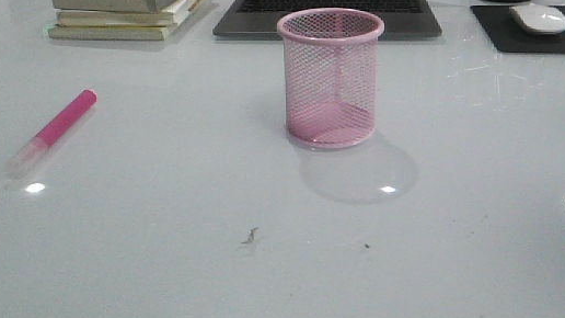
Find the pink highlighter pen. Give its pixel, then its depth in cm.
(88, 97), 52.0 cm
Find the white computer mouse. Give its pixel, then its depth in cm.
(537, 18), 70.9 cm
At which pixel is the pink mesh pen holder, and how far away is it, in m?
(331, 54), 0.419 m
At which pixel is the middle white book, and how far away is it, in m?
(175, 12), 0.725 m
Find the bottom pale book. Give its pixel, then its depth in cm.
(66, 32), 71.3 cm
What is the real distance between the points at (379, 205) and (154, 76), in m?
0.336
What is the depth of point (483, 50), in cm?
67.8
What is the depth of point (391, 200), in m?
0.395
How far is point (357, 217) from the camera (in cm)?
37.7
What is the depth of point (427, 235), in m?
0.360
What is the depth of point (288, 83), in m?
0.451
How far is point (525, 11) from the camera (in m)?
0.727
